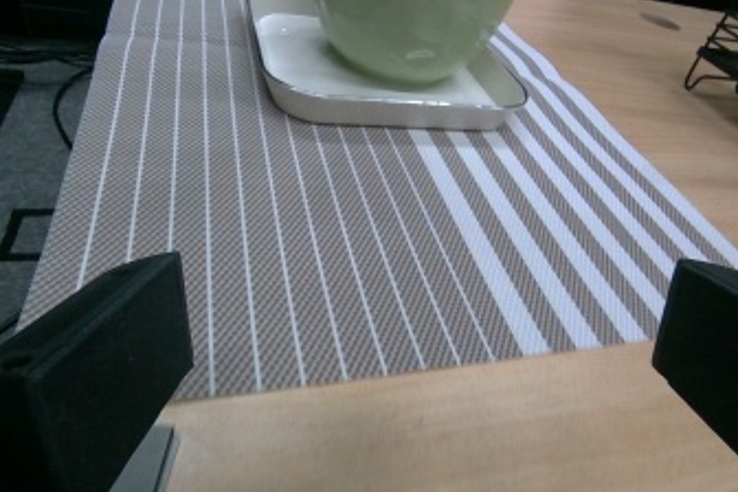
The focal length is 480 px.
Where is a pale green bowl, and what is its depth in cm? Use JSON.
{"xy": [407, 36], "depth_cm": 24.5}
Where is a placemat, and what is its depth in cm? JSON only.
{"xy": [396, 251], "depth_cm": 19.0}
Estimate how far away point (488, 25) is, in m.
0.255
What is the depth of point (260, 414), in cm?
13.4
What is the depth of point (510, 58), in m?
0.362
